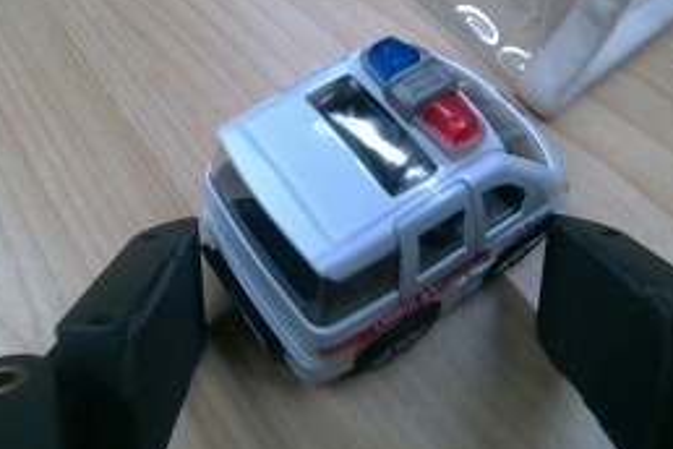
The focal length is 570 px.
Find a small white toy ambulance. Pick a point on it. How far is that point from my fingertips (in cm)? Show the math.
Where the fingertips would meet: pixel (370, 247), depth ≈ 11.2 cm
Small white toy ambulance: pixel (389, 184), depth ≈ 8.1 cm
Ahead = object depth - fingertip depth = 8.1 - 11.2 = -3.1 cm
Right of the fingertips ≈ 0.0 cm
Down from the fingertips ≈ -1.1 cm
Straight-line distance = sqrt(ahead^2 + right^2 + down^2) = sqrt((-3.1)^2 + 0.0^2 + (-1.1)^2) = 3.3 cm
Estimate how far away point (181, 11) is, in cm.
14.3
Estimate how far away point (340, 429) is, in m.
0.098
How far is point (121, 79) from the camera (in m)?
0.134
